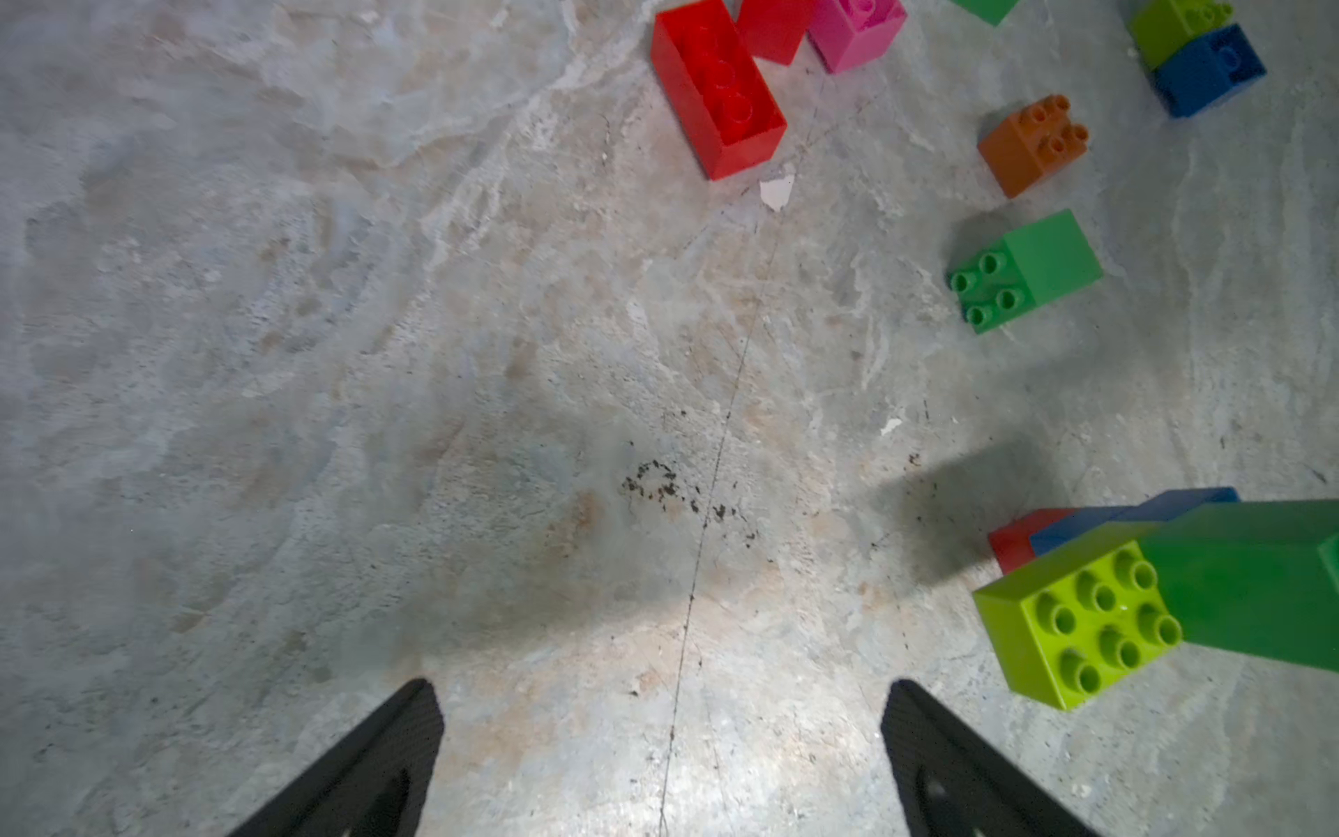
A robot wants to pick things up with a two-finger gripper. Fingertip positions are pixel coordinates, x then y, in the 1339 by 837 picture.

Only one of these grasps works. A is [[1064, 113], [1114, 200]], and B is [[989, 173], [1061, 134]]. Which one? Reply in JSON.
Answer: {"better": "B", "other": "misses"}

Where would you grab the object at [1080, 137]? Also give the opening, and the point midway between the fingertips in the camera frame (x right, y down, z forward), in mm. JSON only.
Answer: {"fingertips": [[999, 110], [1052, 198]], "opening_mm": 52, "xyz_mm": [190, -133, 244]}

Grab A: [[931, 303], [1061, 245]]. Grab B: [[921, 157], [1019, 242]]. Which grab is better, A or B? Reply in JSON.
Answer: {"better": "A", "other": "finger_hits_object"}

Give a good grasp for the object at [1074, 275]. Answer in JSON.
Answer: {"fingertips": [[977, 232], [1032, 338]]}

